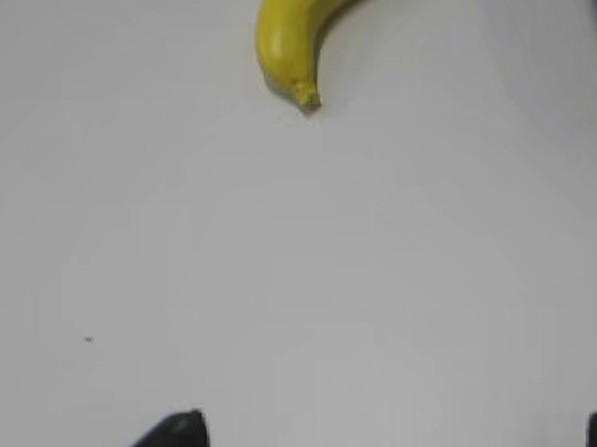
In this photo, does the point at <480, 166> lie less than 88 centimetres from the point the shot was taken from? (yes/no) Yes
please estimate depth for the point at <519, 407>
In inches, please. Roughly 13.1 inches
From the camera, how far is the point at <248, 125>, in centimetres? Roughly 44.4 centimetres
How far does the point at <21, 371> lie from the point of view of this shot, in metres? Roughly 0.386 metres
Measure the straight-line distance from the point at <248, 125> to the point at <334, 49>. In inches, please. Roughly 2.7 inches
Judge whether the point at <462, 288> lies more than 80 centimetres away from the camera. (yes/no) No
